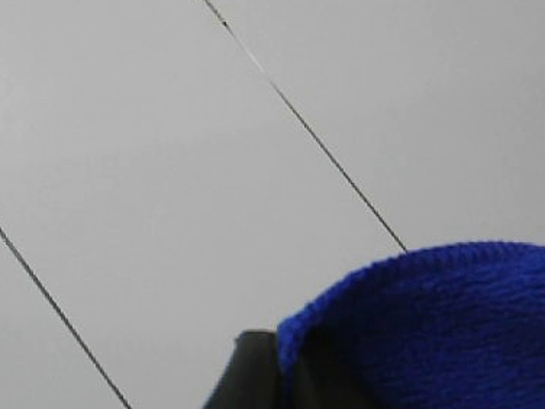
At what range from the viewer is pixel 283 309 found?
34.51 inches

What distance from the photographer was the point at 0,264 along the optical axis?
2.733 feet

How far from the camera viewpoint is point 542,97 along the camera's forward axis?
3.181ft

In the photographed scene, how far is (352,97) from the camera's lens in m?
0.937

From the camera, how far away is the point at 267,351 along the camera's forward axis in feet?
0.350

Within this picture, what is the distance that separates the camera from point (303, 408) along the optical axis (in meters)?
0.093

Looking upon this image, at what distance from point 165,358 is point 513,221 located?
478 millimetres

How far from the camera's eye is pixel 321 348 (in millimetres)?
108

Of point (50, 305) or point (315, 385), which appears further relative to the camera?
point (50, 305)

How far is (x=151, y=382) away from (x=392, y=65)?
1.660 feet

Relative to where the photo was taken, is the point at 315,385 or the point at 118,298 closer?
the point at 315,385

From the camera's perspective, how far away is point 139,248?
862 millimetres

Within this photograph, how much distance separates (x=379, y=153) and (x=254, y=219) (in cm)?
18.8

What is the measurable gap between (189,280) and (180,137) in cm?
17.9

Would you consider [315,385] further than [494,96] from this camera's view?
No

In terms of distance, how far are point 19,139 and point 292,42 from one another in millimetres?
364

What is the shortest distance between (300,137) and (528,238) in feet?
1.072

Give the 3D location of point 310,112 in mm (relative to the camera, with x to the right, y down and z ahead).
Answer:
(50, -120, 927)

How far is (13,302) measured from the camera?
0.826 m

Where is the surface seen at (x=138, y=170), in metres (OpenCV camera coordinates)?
(-0.164, -0.042, 0.877)

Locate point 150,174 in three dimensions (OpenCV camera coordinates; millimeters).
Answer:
(-150, -37, 878)
